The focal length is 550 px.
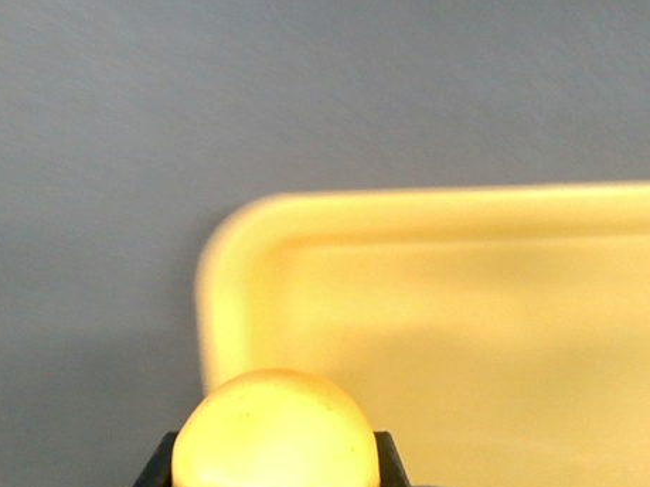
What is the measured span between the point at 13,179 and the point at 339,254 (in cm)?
13.5

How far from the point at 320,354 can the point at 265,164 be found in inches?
3.32

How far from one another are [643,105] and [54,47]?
23.6 centimetres

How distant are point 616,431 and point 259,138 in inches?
8.31

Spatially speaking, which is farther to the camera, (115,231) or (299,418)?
(115,231)

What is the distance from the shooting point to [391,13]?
0.218 metres

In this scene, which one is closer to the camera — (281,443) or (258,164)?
(281,443)

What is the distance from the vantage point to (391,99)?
0.223 metres

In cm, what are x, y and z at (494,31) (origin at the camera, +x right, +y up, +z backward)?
(6.7, 8.3, -22.1)

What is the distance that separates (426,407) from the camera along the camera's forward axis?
0.246 metres

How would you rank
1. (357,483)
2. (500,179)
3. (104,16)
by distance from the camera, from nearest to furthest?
(357,483), (104,16), (500,179)

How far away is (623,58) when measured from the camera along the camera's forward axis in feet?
0.742

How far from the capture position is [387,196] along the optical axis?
0.694ft

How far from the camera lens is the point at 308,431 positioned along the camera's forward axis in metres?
0.129

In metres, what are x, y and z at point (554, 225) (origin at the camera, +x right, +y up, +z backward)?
(0.093, 0.007, -0.225)

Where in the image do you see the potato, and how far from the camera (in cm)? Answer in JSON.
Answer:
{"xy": [274, 476], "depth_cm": 12.1}

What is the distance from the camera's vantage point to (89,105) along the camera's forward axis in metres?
0.216

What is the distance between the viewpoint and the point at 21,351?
23.2cm
